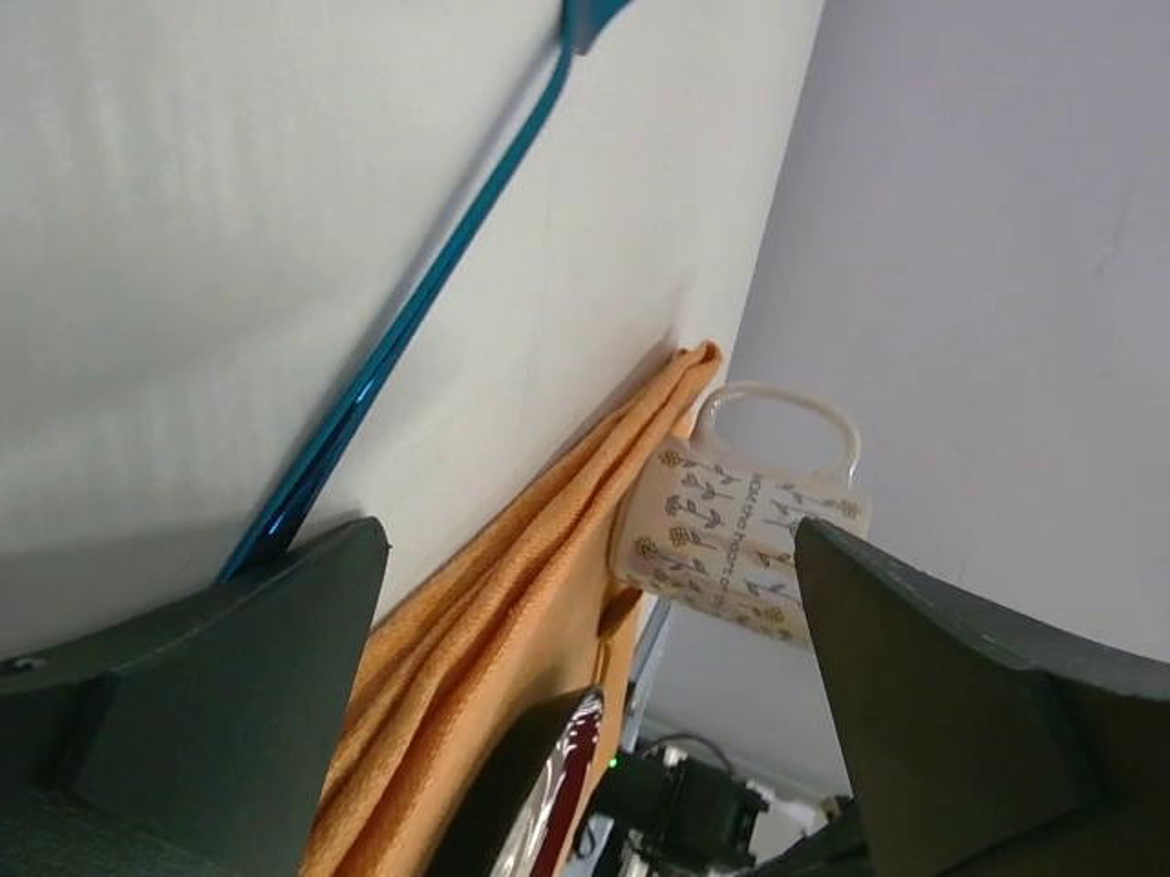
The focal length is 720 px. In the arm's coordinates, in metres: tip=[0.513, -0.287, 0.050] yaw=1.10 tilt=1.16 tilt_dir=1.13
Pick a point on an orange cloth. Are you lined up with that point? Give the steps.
Orange cloth: pixel (521, 622)
Where the gripper would land if lowered straight down: (399, 466)
Error right in the image ≈ 0.007 m
Error up in the image ≈ -0.069 m
Image right, in the arm's axes = (cos(yaw), sin(yaw)) = (cos(1.10), sin(1.10)) = (0.454, 0.891)
Image up, in the arm's axes = (-sin(yaw), cos(yaw)) = (-0.891, 0.454)
Move = error right × image right + error up × image up = 0.007 × (0.454, 0.891) + (-0.069) × (-0.891, 0.454) = (0.065, -0.025) m
New position = tip + move = (0.513, -0.287) + (0.065, -0.025) = (0.578, -0.312) m
Length of the move = √(0.065² + (-0.025)²) = 0.070 m
Lined up (within 0.02 m)? 0.070 ≥ 0.02, so no
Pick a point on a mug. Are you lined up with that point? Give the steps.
Mug: pixel (708, 519)
Where the gripper would land if lowered straight down: (399, 466)
Error right in the image ≈ 0.138 m
Error up in the image ≈ -0.170 m
Image right, in the arm's axes = (cos(yaw), sin(yaw)) = (cos(1.10), sin(1.10)) = (0.454, 0.891)
Image up, in the arm's axes = (-sin(yaw), cos(yaw)) = (-0.891, 0.454)
Move = error right × image right + error up × image up = 0.138 × (0.454, 0.891) + (-0.170) × (-0.891, 0.454) = (0.214, 0.046) m
New position = tip + move = (0.513, -0.287) + (0.214, 0.046) = (0.727, -0.241) m
Length of the move = √(0.214² + 0.046²) = 0.219 m
Lined up (within 0.02 m)? 0.219 ≥ 0.02, so no
